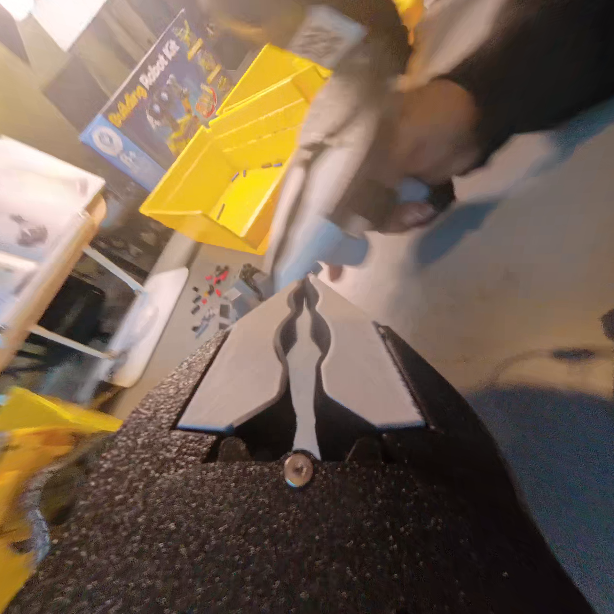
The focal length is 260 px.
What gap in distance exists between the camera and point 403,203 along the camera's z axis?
0.630 feet

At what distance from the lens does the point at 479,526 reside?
4.5 cm

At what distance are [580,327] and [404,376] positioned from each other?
14.7cm

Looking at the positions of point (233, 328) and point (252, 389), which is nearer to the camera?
point (252, 389)

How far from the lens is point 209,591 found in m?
0.038

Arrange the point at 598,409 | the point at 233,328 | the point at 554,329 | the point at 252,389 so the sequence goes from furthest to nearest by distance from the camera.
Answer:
1. the point at 554,329
2. the point at 598,409
3. the point at 233,328
4. the point at 252,389

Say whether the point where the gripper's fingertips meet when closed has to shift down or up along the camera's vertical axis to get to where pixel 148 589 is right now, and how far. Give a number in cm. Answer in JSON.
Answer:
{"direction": "down", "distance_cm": 5.6}

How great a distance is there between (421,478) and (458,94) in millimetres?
208

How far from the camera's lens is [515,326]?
166 mm

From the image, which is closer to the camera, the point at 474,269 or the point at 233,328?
the point at 233,328

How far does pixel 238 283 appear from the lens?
0.278 metres

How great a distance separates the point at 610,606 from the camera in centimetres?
10.5

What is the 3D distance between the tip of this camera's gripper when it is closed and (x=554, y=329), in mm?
152

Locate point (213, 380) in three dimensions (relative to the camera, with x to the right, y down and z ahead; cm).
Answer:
(-2.8, 2.2, 7.6)

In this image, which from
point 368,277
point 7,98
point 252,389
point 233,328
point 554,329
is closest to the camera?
point 252,389

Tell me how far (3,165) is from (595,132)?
0.674 meters

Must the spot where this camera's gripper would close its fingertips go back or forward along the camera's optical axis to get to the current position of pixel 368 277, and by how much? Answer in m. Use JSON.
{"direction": "forward", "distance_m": 0.096}

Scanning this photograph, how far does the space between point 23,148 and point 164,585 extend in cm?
60.7

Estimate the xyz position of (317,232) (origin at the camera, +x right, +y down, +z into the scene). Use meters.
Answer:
(0.006, -0.042, 0.145)

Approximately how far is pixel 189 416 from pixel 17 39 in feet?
2.500

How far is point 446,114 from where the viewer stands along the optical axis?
0.158 metres

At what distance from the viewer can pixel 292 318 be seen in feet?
0.341

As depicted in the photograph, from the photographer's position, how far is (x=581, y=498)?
0.122 metres

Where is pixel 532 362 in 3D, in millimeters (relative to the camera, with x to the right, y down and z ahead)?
(135, 33, 154)

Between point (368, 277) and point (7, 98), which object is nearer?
point (368, 277)

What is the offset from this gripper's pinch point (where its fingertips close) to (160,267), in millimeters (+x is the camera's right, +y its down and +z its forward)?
(-322, -72, 413)

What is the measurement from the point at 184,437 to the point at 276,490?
27 mm
